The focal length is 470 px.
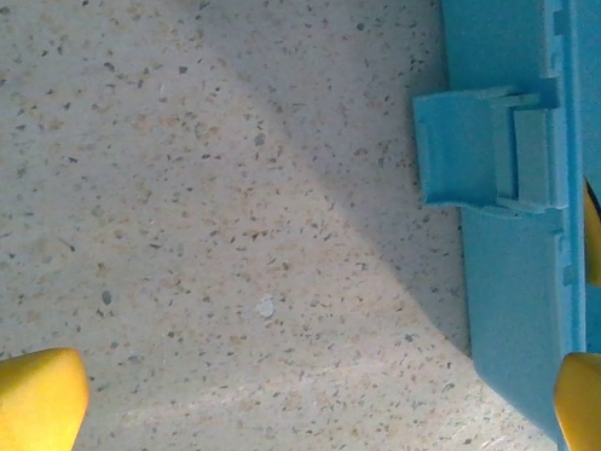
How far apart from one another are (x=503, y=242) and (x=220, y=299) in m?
0.116

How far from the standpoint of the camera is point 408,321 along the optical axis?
0.737 feet

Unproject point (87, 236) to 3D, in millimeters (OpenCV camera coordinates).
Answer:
(-79, 4, 177)

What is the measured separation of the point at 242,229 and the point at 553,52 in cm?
12.6

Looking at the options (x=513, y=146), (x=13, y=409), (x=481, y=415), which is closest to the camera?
(x=13, y=409)

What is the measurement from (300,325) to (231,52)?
118 mm

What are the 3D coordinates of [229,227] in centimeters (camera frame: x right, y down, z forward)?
(-2.9, 0.1, 19.2)

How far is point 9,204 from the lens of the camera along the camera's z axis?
0.168 meters

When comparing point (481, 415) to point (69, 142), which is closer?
point (69, 142)

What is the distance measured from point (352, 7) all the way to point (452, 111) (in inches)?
2.32

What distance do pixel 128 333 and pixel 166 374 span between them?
2.4 cm

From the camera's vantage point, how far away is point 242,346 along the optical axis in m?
0.204

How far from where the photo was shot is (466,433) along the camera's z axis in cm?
24.9

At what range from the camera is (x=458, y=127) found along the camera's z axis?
18.3 centimetres

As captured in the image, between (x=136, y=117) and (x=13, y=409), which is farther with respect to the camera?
(x=136, y=117)

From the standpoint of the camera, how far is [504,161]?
0.533 feet

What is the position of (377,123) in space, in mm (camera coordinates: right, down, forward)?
(33, -44, 200)

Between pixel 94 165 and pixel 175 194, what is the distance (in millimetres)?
31

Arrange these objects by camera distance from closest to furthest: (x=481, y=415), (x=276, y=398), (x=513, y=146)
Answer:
(x=513, y=146) < (x=276, y=398) < (x=481, y=415)

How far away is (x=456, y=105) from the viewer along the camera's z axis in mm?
182

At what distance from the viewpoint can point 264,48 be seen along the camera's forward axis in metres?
0.181

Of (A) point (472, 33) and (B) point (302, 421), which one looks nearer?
(A) point (472, 33)

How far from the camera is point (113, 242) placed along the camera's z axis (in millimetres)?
180
